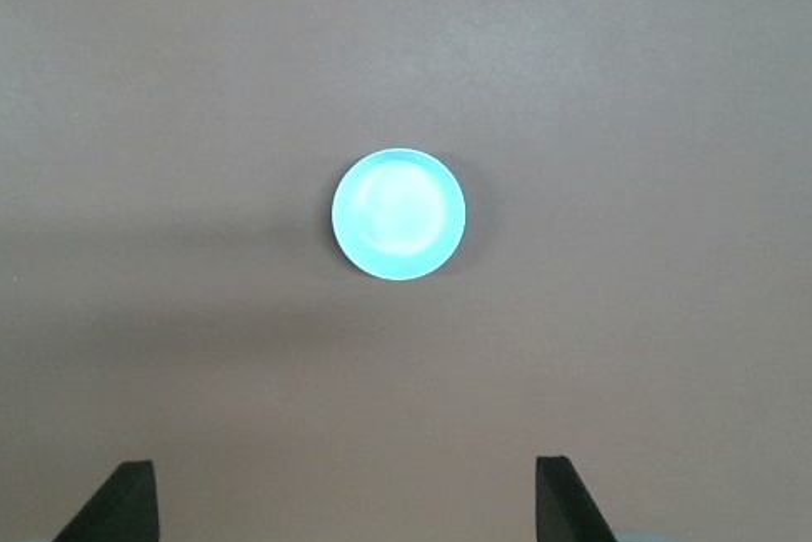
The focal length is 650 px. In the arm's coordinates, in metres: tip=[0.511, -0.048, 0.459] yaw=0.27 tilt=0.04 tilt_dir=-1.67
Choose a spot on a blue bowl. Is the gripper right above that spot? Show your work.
Blue bowl: at (397, 199)
Spot straight below the gripper: (380, 224)
Offset right in the image ≈ 0.017 m
Offset up in the image ≈ 0.023 m
Image right, in the arm's axes = (cos(yaw), sin(yaw)) = (cos(0.27), sin(0.27)) = (0.964, 0.267)
Image up, in the arm's axes = (-sin(yaw), cos(yaw)) = (-0.267, 0.964)
Move = offset right × image right + offset up × image up = 0.017 × (0.964, 0.267) + 0.023 × (-0.267, 0.964) = (0.010, 0.027) m
Goal = tip + move = (0.511, -0.048) + (0.010, 0.027) = (0.521, -0.021) m
Length of the move = √(0.010² + 0.027²) = 0.029 m
Lined up (within 0.02 m)? 0.029 ≥ 0.02, so no
